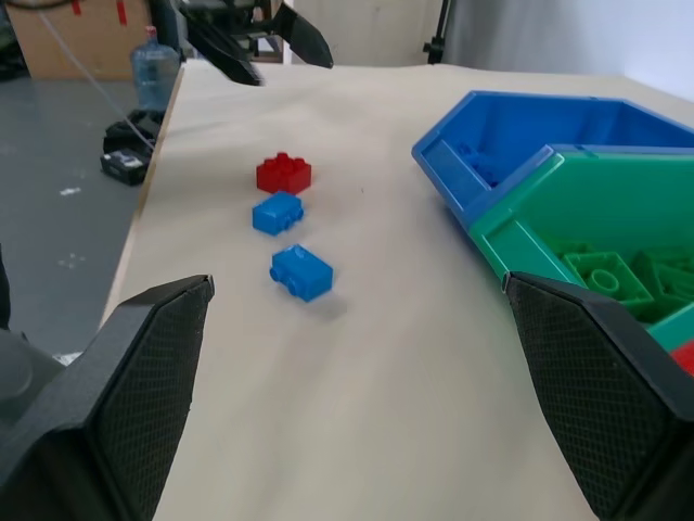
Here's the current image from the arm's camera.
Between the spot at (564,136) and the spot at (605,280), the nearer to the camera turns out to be the spot at (605,280).
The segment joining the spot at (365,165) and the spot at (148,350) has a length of 0.338 metres.
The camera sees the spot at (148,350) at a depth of 0.067 metres.
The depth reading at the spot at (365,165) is 0.386 metres.
